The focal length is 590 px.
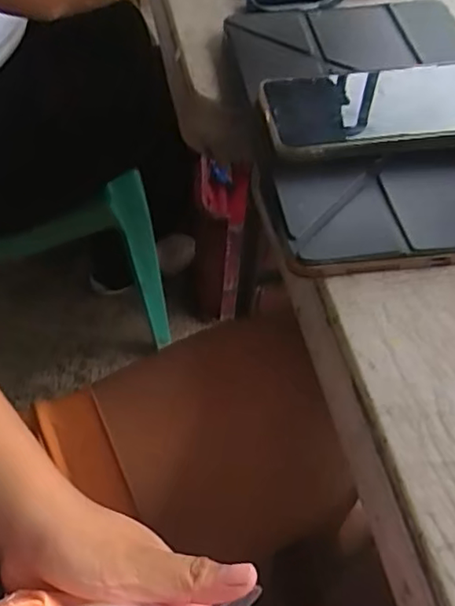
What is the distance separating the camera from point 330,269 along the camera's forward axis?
1.126 feet

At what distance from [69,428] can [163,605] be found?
0.18m

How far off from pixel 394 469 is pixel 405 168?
20.0 centimetres

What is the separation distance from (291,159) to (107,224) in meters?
0.55

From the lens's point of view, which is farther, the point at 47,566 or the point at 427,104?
the point at 427,104

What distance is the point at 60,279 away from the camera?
125.5cm

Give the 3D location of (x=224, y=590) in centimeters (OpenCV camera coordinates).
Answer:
(-0.1, 12.4, 24.4)

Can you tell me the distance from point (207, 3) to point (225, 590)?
1.550ft

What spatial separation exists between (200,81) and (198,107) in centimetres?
2.1

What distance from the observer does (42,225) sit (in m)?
0.81

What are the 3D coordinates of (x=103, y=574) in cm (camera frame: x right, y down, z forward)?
(-5.4, 11.8, 24.4)

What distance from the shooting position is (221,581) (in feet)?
0.81

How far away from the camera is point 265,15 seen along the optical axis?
0.51 meters

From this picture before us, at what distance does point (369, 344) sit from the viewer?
0.32m

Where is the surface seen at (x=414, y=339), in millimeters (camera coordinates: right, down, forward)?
(96, 21, 318)

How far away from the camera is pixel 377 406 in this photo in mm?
299

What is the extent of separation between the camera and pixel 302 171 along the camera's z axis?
38.0 cm

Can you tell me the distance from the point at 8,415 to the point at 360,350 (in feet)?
0.62

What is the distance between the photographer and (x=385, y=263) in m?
0.35
